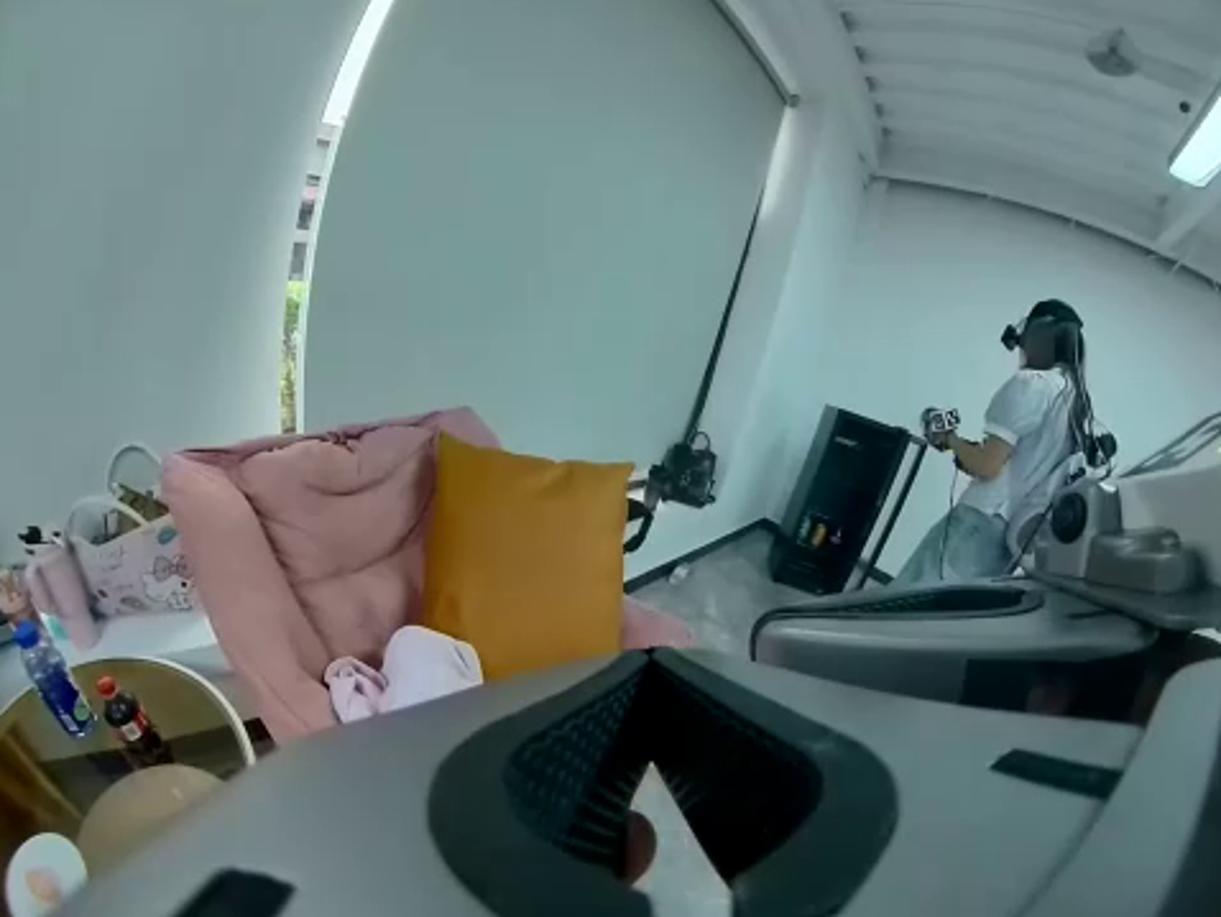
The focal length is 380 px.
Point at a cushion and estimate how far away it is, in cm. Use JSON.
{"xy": [527, 565], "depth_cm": 62.4}
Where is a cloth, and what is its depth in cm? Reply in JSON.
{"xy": [409, 673], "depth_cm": 44.3}
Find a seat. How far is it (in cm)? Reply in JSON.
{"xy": [289, 540], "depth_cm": 45.5}
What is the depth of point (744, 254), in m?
1.680
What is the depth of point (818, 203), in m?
1.587
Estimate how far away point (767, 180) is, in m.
1.560
